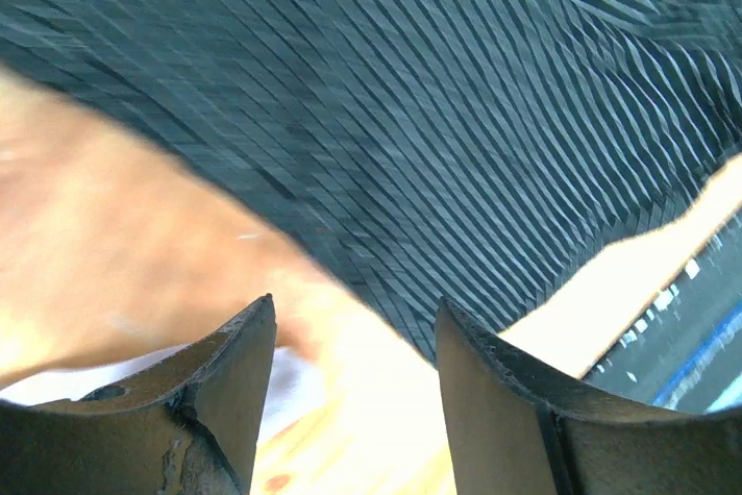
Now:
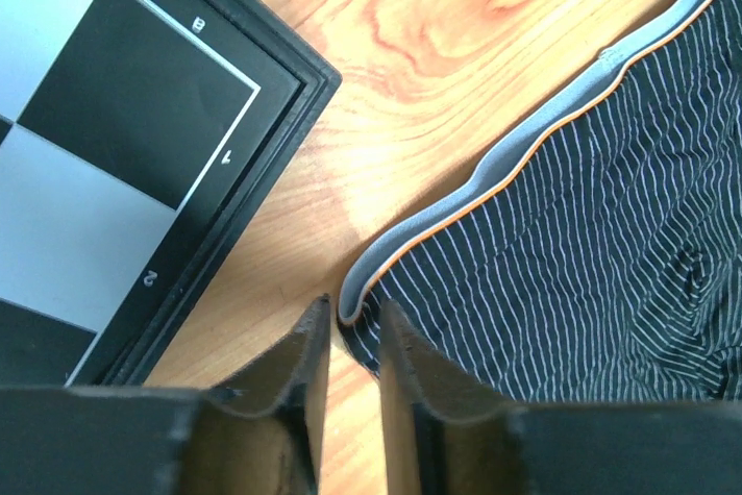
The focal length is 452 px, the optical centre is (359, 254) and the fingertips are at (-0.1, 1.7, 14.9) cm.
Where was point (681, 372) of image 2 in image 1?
[687, 39]
